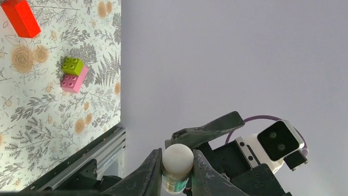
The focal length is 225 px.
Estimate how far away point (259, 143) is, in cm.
29.7
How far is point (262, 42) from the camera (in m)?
0.66
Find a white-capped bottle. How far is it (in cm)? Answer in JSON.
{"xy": [177, 161], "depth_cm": 11.2}
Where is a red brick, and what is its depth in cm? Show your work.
Pixel: (20, 16)
Opposite edges: (11, 24), (31, 12)
Size in the image = sqrt((31 - 11)^2 + (24 - 12)^2) = 23 px
Physical size: about 3.5 cm
Depth = focal length * physical size / size in the image = 225 * 3.5 / 23 = 34.2 cm
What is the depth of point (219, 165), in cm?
27.3
